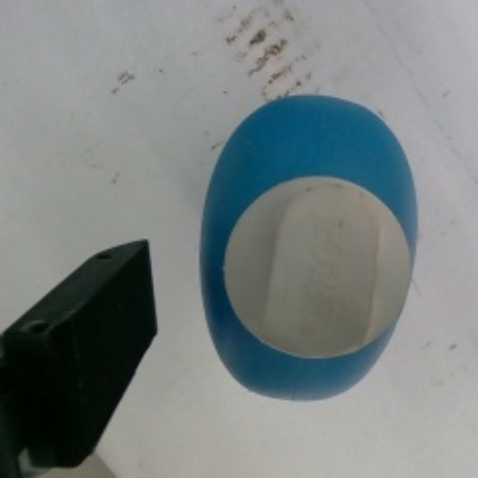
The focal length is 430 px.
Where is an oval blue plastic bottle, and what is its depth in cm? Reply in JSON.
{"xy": [311, 224], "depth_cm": 6.6}
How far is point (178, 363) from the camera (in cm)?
27.6
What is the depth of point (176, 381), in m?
0.278
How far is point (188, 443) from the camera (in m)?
0.285
